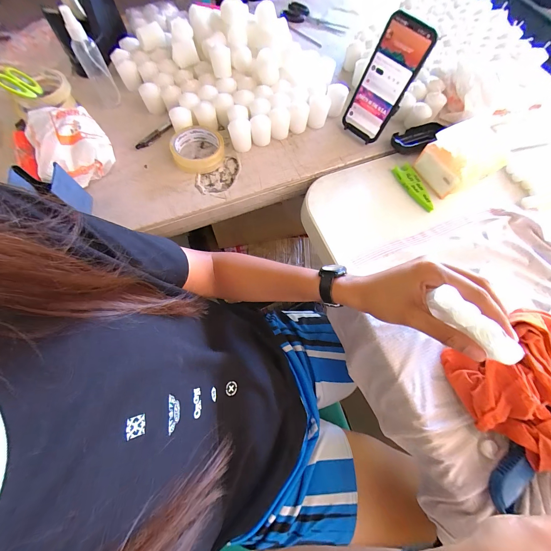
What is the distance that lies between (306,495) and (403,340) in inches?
11.54

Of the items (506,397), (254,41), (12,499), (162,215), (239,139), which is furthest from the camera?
(254,41)

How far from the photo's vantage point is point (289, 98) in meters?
0.46

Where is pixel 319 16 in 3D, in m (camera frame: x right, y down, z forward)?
(0.114, -0.668, 0.654)

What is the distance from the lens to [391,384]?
1.163 ft

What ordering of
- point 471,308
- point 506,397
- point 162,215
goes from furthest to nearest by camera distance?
point 162,215, point 506,397, point 471,308

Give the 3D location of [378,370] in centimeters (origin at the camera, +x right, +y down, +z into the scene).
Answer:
(15.2, 14.0, 37.3)

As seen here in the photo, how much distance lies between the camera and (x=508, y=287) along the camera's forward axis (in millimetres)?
400

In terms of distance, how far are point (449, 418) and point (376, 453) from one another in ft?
0.73

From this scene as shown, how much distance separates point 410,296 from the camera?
24.3 centimetres

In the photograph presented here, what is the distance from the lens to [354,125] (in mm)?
493

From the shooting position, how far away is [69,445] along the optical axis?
0.15 metres

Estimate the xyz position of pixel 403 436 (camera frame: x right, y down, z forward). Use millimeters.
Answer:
(172, 218, 342)

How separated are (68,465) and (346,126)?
60.0 cm

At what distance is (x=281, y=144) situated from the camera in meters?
0.49

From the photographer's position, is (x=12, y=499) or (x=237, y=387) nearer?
(x=12, y=499)

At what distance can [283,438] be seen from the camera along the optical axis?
1.191 feet

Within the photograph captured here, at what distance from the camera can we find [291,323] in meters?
0.53

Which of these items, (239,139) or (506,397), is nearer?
(506,397)

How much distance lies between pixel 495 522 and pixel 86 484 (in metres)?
0.31

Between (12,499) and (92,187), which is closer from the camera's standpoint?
(12,499)

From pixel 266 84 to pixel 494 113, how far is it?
43.4cm

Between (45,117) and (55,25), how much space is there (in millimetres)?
225
